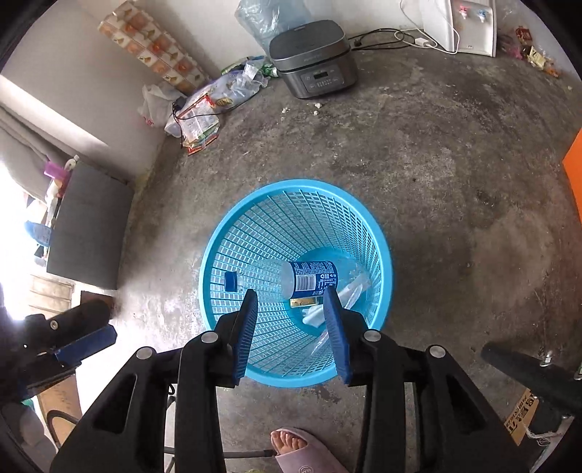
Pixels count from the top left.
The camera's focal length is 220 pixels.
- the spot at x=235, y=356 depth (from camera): 2.7 inches
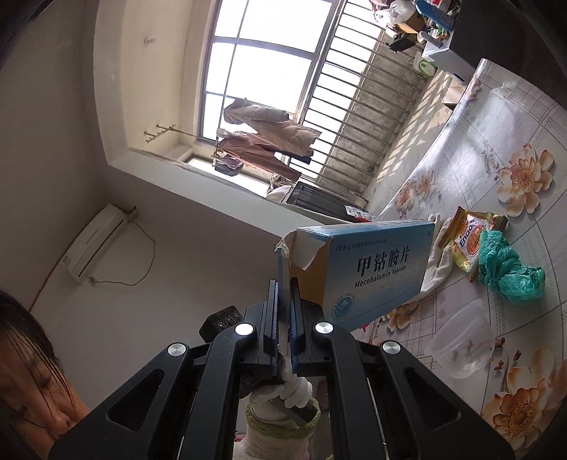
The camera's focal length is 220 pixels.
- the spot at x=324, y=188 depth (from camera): 108.5 inches
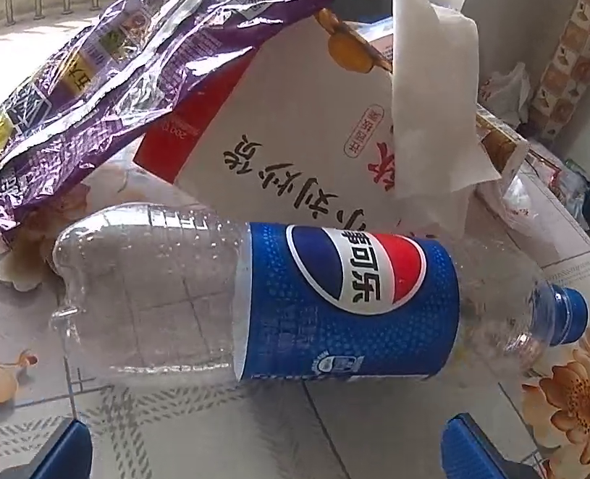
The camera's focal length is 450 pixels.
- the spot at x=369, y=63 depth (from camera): 8.8 inches
